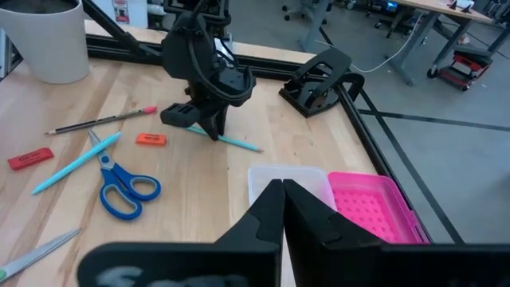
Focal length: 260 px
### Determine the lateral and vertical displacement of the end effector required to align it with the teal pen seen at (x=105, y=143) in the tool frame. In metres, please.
Aligning the claw with the teal pen seen at (x=105, y=143) in the gripper's frame takes 0.254 metres to the left and 0.088 metres down.

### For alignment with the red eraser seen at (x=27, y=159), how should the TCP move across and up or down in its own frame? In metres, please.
In the tool frame, pointing the fingers straight at the red eraser seen at (x=27, y=159) calls for a shift of 0.343 metres to the left and 0.095 metres down.

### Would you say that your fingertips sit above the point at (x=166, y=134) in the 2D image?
No.

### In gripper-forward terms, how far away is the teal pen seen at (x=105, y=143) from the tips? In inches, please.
11.5 inches more.

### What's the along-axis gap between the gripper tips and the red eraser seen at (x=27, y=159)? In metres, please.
Roughly 0.242 metres ahead of the tips.

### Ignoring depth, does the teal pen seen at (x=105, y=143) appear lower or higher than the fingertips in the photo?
In the photo, the teal pen seen at (x=105, y=143) appears higher than the fingertips.

